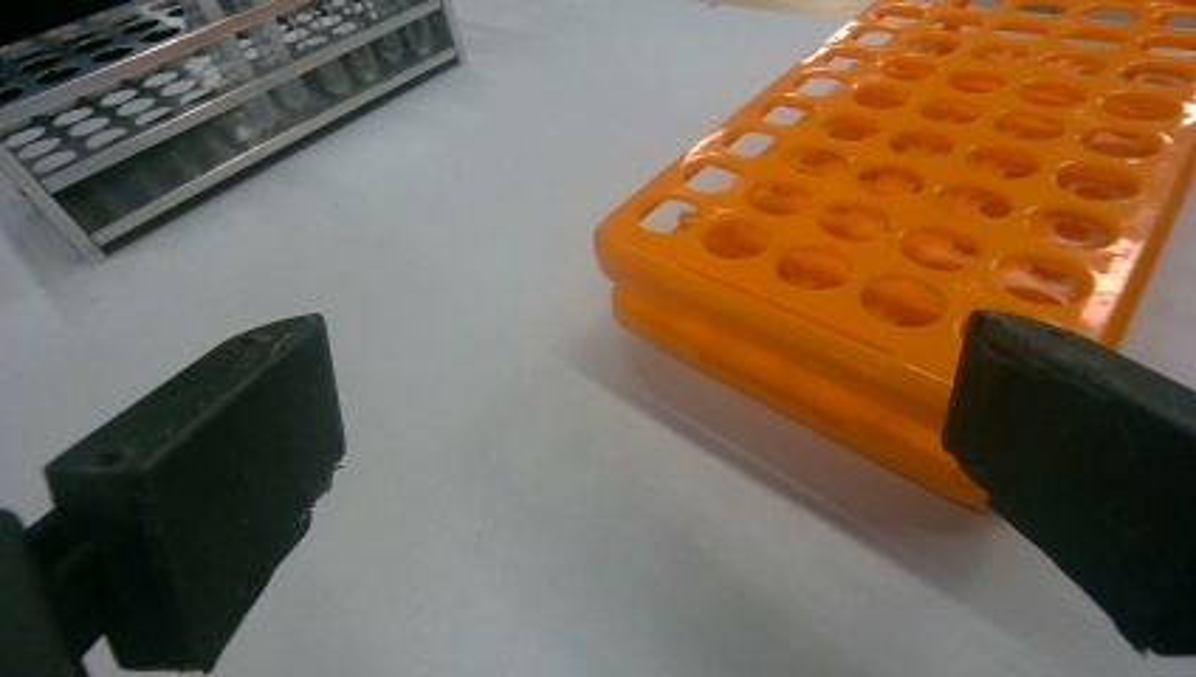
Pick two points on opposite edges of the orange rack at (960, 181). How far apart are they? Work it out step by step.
True size ≈ 12.8 cm
Edges: (763, 91), (1144, 288)
Apparent size = √((1144 - 763)² + (288 - 91)²) = 429 px
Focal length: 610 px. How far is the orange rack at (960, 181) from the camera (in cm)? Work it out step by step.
Distance = focal length · true size / apparent size = 610 · 12.8 / 429 = 18.2 cm
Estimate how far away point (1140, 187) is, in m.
0.156
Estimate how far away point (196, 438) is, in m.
0.061
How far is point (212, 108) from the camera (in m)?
0.306
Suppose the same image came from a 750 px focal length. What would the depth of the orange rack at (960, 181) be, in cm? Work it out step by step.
Distance = focal length · true size / apparent size = 750 · 12.8 / 429 = 22.4 cm
